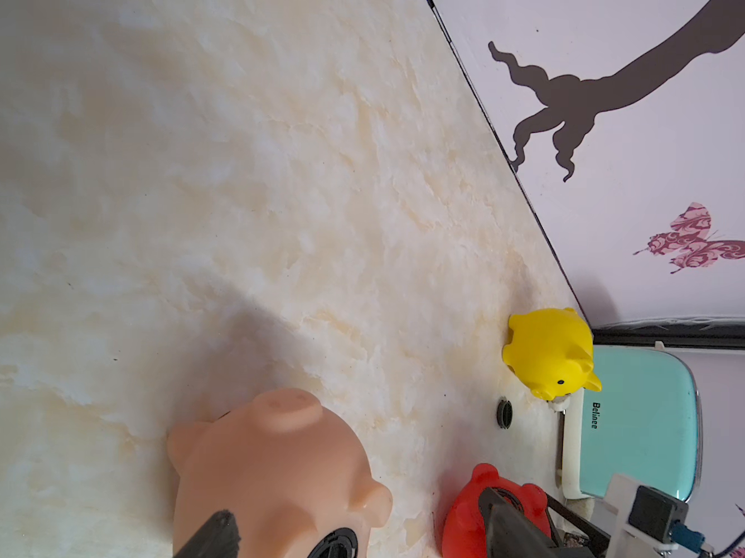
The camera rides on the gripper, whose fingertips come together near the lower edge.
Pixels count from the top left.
Prompt: Is the peach-pink glossy plastic pig-shaped bank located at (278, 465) sitting left or right of the fingertips?
Response: left

Prompt: Along the tool's pointing axis, how far past the tip is the peach-pink glossy plastic pig-shaped bank?
Response: 60 mm

